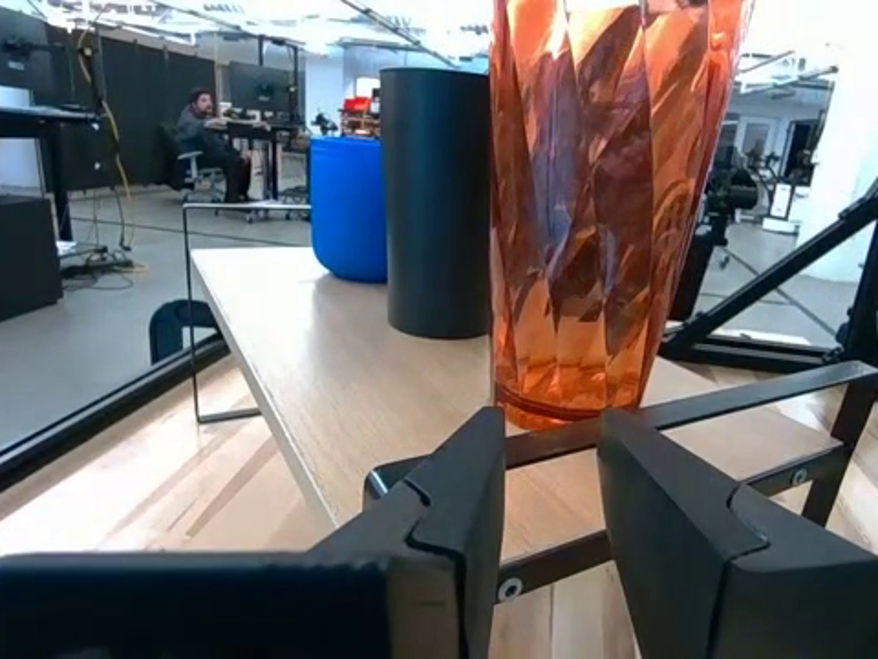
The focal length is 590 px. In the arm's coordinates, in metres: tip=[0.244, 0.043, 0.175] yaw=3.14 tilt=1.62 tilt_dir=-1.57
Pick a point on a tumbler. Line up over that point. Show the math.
Tumbler: pixel (611, 204)
Going straight down, the gripper lands: below the picture
Error right in the picture: about 0.020 m
Error up in the picture: about 0.090 m
Picture right, in the arm's axes = (cos(yaw), sin(yaw)) = (cos(3.14), sin(3.14)) = (-1.000, 0.002)
Picture up, in the arm's axes = (-sin(yaw), cos(yaw)) = (-0.002, -1.000)
Move = error right * picture right + error up * picture up = 0.020 * (-1.000, 0.002) + 0.090 * (-0.002, -1.000) = (-0.020, -0.090) m
Target = tip + move = (0.244, 0.043) + (-0.020, -0.090) = (0.224, -0.047) m
Distance to move = sqrt((-0.020)^2 + (-0.090)^2) = 0.092 m
Lined up before moving (within 0.02 m)? 0.092 >= 0.02, so no
